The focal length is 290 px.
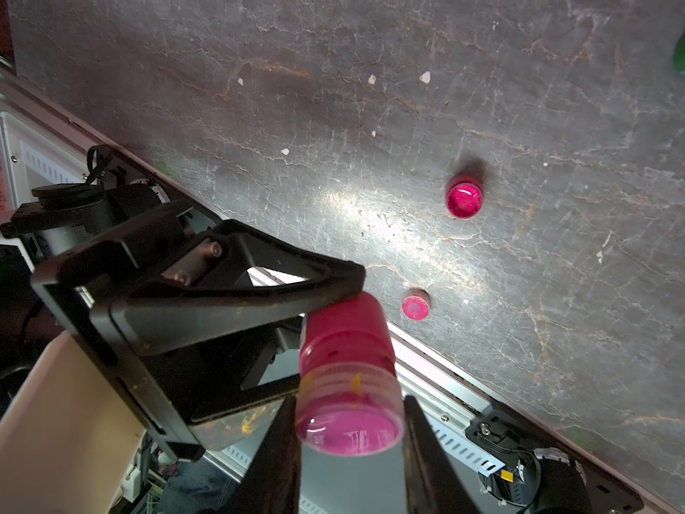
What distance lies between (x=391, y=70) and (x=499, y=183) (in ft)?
0.452

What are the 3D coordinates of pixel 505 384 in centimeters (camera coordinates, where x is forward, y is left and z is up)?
(34.4, -19.7, -14.2)

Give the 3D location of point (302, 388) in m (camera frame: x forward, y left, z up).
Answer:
(0.087, 0.012, -0.037)

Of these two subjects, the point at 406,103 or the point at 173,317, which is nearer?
the point at 173,317

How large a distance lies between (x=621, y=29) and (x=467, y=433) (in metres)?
0.415

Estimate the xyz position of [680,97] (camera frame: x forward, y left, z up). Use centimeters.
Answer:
(20.0, -24.7, 10.8)

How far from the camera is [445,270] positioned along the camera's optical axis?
0.313 m

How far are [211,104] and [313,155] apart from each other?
0.132 m

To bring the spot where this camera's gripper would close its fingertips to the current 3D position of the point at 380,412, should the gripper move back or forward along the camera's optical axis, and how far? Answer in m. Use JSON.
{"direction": "back", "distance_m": 0.017}

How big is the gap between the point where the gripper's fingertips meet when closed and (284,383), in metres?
0.036

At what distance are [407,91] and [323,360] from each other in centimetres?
24.8

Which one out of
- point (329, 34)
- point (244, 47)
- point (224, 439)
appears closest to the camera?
point (224, 439)

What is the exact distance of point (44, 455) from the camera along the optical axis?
0.088 meters

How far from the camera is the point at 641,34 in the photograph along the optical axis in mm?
194

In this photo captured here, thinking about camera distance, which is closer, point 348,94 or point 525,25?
point 525,25

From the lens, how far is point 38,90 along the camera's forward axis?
410 millimetres

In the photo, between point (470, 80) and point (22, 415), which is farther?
point (470, 80)

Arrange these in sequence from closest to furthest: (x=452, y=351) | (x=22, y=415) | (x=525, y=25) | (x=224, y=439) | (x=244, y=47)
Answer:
(x=22, y=415)
(x=224, y=439)
(x=525, y=25)
(x=244, y=47)
(x=452, y=351)

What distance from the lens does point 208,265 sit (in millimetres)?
126

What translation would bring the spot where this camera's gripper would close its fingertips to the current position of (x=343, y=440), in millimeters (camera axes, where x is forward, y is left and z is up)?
(-10, 4, -1)

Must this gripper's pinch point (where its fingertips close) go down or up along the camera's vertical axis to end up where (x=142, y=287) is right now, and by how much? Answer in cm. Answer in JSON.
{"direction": "up", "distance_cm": 3.9}

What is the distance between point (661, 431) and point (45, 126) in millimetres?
865

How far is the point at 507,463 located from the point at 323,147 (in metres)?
0.391

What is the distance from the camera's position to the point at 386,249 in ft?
1.072

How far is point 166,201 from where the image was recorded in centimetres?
38.9

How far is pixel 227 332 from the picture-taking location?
10.2cm

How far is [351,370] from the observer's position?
0.270ft
